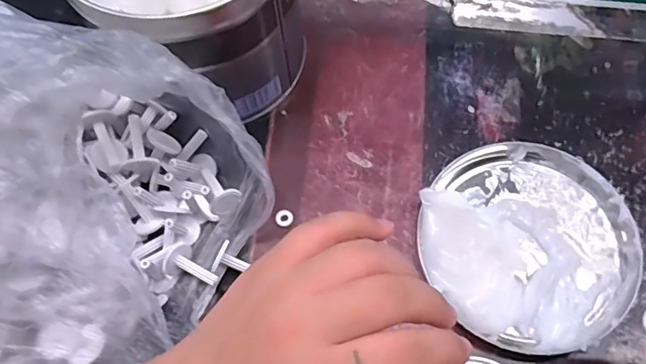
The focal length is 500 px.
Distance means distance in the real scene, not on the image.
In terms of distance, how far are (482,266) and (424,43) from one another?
0.571ft

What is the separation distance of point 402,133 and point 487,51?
94 mm

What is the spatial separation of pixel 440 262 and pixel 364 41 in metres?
0.177

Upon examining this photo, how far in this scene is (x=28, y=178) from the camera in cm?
25.2

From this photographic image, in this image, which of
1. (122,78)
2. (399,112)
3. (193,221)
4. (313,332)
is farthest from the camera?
(399,112)

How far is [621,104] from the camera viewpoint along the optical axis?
13.40 inches

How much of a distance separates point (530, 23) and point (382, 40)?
0.368ft

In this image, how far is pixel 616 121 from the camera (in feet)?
1.097

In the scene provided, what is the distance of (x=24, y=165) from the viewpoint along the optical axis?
0.252 metres

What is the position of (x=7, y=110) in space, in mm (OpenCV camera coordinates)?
(-143, -32, 240)

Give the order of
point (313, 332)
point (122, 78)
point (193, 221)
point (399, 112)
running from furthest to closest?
point (399, 112), point (193, 221), point (122, 78), point (313, 332)

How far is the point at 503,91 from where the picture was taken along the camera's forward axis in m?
0.349

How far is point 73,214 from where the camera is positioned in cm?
27.2

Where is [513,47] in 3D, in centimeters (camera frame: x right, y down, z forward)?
(13.9, -9.7, 36.5)

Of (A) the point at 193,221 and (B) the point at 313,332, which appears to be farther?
(A) the point at 193,221

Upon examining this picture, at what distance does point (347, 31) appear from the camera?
0.375 meters

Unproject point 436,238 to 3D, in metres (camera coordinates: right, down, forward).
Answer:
(0.066, 0.033, 0.285)

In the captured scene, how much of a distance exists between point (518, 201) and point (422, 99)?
0.310ft

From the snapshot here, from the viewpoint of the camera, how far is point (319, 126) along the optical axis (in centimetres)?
34.1

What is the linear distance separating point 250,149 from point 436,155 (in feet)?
0.402

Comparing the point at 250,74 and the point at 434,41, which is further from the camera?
the point at 434,41

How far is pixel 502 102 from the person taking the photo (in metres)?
0.345

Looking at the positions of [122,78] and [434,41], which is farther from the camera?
[434,41]
